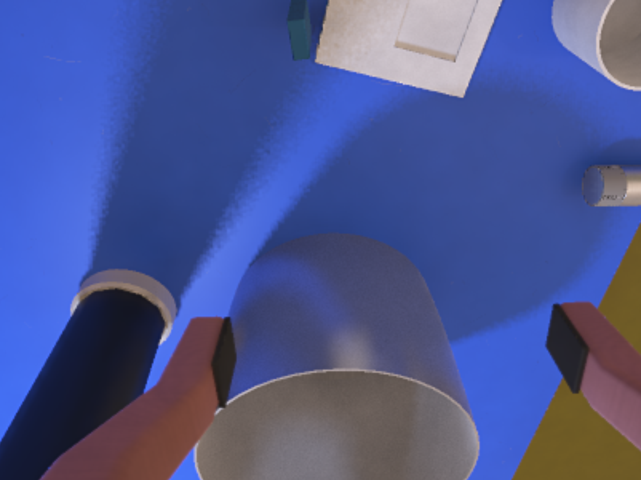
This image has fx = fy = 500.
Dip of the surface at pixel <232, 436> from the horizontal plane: 89°
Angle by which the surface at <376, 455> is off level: 88°
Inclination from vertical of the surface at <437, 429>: 1°
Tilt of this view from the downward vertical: 36°
